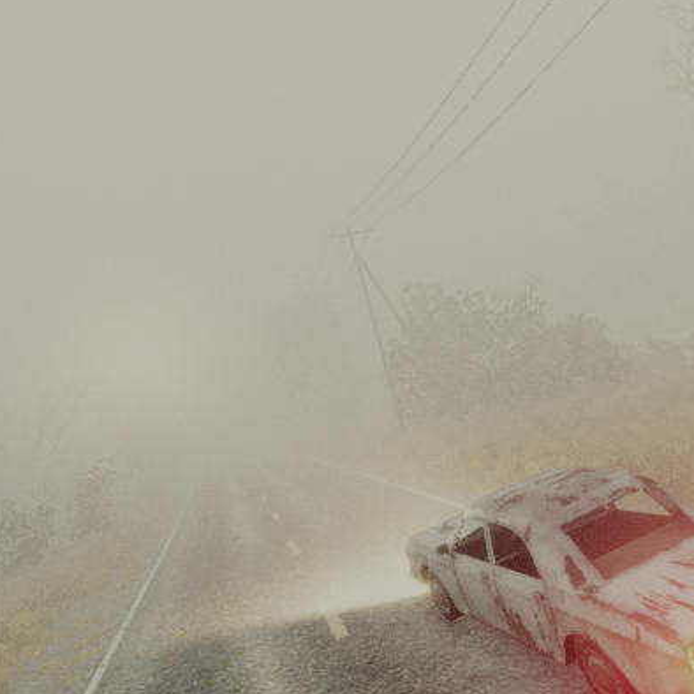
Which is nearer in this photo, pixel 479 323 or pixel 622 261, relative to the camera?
pixel 479 323

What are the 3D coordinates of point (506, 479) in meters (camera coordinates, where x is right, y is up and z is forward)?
(3.80, -3.12, 14.74)

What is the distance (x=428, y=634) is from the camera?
7.09 meters

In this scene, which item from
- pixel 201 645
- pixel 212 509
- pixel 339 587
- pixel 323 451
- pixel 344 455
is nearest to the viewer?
pixel 201 645

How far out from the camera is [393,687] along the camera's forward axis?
20.2 ft

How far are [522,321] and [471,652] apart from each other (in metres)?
21.7

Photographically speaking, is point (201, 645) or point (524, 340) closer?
point (201, 645)

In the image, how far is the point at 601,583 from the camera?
4822mm

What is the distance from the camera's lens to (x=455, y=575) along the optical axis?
666 cm

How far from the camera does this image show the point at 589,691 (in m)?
5.27

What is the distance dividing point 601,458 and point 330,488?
10.2 metres

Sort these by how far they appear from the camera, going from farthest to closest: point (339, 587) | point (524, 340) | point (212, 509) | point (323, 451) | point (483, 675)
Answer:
1. point (323, 451)
2. point (524, 340)
3. point (212, 509)
4. point (339, 587)
5. point (483, 675)

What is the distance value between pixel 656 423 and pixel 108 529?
991 inches

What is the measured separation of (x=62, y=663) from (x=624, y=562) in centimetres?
1049

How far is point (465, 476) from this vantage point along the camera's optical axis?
662 inches

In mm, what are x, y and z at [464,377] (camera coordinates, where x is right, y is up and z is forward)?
(5469, -1291, 28115)

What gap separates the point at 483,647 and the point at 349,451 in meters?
26.4

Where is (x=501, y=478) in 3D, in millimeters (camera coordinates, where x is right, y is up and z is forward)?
(3682, -3093, 14777)

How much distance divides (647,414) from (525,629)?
38.7 ft

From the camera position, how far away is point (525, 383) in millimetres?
26705

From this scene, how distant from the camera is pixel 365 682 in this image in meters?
6.41

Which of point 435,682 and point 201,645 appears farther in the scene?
point 201,645

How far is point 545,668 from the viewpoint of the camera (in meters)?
5.78
